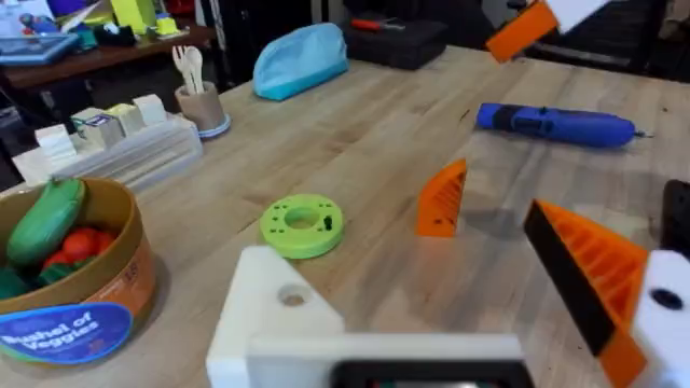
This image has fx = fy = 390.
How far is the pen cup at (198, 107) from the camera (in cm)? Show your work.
Actual size: about 5.4 cm
Edges: (183, 113), (218, 100)
Size in the image = sqrt((218 - 183)^2 + (113 - 100)^2) = 37 px
Distance = focal length * actual size / size in the image = 390 * 5.4 / 37 = 56.9 cm
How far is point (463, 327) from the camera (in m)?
0.331
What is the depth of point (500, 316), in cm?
33.9
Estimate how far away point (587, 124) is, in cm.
53.2
